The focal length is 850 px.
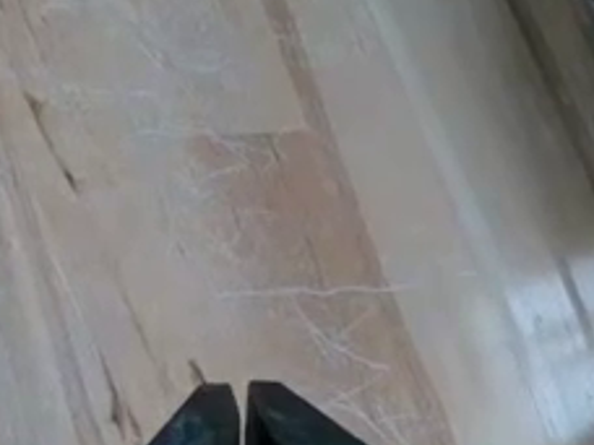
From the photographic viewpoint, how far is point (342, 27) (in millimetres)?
264

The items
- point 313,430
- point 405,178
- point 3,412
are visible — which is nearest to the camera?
point 313,430

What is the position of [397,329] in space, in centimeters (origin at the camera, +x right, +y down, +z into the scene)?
(2.5, 2.8, 22.6)

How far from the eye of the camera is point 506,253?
267mm

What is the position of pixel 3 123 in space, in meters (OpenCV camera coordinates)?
(-0.065, -0.022, 0.180)

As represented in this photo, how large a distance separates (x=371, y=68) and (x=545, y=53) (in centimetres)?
9.4

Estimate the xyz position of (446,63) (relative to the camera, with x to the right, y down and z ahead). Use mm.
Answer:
(47, -51, 289)

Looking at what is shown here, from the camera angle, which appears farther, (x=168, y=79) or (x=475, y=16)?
(x=475, y=16)

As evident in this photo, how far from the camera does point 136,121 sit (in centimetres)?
20.3

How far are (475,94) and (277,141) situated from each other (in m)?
0.090

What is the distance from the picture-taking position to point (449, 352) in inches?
9.22

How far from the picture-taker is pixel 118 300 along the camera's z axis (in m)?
0.180

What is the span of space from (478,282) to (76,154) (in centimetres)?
12.5

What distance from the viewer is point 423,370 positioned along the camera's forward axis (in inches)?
8.90

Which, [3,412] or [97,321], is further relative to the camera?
[97,321]

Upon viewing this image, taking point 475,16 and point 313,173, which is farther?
point 475,16

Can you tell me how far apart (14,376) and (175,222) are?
0.184 ft

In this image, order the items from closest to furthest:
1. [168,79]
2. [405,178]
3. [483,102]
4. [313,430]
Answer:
[313,430], [168,79], [405,178], [483,102]

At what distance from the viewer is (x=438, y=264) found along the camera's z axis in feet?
0.809

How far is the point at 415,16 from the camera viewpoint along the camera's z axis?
0.289 m

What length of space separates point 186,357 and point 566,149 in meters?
0.179

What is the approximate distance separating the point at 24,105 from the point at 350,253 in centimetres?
9.3

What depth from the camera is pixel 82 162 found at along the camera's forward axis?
0.188m
